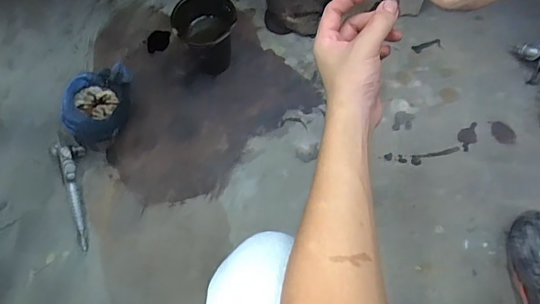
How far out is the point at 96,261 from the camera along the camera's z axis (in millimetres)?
726

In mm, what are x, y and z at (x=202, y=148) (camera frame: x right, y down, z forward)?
(-129, -6, 815)

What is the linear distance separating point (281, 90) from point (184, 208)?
0.29m

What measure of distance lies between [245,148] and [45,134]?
1.241 feet

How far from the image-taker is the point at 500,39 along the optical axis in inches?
33.48

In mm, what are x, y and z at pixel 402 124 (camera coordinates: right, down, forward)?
(242, -50, 809)

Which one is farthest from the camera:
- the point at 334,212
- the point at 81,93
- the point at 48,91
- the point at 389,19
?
the point at 48,91

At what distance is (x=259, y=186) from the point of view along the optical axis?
0.77 meters

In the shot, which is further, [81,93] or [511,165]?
[511,165]

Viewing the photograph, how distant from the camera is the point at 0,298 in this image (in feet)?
2.34

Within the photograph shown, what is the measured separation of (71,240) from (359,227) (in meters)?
0.56

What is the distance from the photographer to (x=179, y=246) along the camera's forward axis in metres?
0.74

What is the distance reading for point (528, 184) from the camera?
763 millimetres

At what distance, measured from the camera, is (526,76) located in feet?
2.69

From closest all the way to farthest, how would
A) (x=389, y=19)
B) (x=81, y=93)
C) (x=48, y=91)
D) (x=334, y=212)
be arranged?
(x=334, y=212)
(x=389, y=19)
(x=81, y=93)
(x=48, y=91)

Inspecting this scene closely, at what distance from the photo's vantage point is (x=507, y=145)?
790 mm

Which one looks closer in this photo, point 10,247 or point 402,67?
point 10,247

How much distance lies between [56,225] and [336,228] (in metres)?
0.59

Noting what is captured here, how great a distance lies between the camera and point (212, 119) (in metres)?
0.82

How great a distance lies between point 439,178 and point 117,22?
69.9 centimetres

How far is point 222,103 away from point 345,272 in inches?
21.64

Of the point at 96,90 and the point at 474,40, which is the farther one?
the point at 474,40

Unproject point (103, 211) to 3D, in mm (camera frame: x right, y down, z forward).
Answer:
(-294, 104, 765)
